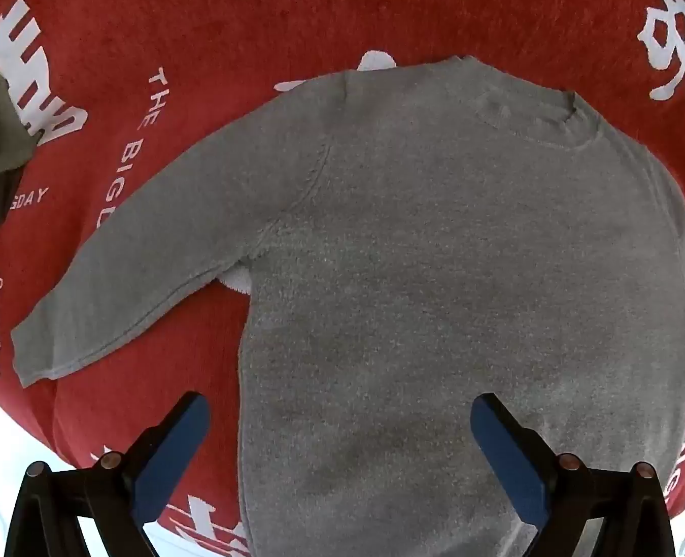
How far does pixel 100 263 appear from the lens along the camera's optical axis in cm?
22.2

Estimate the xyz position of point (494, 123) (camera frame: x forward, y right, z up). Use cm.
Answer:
(20.3, 12.0, 12.4)

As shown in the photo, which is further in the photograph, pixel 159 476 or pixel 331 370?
pixel 331 370

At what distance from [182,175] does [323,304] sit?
157mm

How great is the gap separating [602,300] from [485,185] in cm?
12.1

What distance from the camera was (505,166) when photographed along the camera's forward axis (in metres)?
0.20

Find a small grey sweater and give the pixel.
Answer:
(412,272)

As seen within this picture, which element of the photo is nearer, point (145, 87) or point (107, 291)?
point (107, 291)

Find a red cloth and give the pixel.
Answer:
(234, 18)

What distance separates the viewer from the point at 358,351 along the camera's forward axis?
17.4 centimetres

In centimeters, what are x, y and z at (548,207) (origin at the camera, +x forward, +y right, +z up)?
(18.7, 15.0, 5.5)

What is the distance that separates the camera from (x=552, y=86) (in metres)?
0.22

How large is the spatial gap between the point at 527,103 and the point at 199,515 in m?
0.45

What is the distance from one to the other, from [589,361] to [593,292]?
0.165ft

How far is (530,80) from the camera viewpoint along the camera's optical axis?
0.22 m

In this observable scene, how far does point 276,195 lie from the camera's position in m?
0.20

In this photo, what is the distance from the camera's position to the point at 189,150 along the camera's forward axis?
22.3cm

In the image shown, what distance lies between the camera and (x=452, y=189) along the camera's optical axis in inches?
7.71
